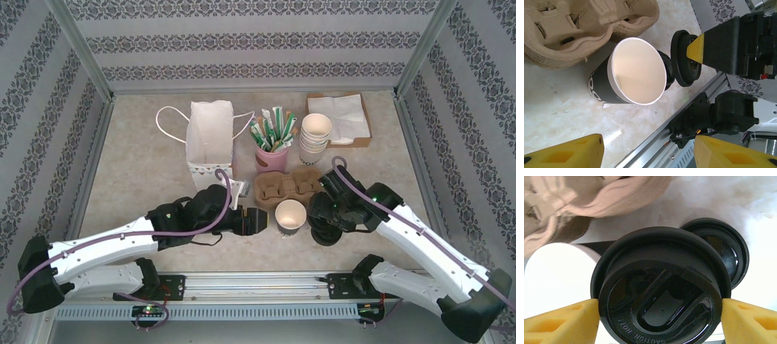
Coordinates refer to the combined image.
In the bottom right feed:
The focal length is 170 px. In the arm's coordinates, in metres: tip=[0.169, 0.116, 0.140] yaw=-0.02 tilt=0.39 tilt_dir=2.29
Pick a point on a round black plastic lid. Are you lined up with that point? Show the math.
Round black plastic lid: at (659, 280)
Going straight down, the gripper lands at: (660, 307)
Error right in the image ≈ 0.001 m
Error up in the image ≈ 0.017 m
Image right, in the arm's axes = (cos(yaw), sin(yaw)) = (cos(-0.02), sin(-0.02)) = (1.000, -0.020)
Image up, in the arm's axes = (-sin(yaw), cos(yaw)) = (0.020, 1.000)
Move = error right × image right + error up × image up = 0.001 × (1.000, -0.020) + 0.017 × (0.020, 1.000) = (0.001, 0.017) m
Target = tip + move = (0.169, 0.116) + (0.001, 0.017) = (0.170, 0.133) m
Distance to move = √(0.001² + 0.017²) = 0.017 m
Lined up (within 0.02 m)? 0.017 < 0.02, so yes
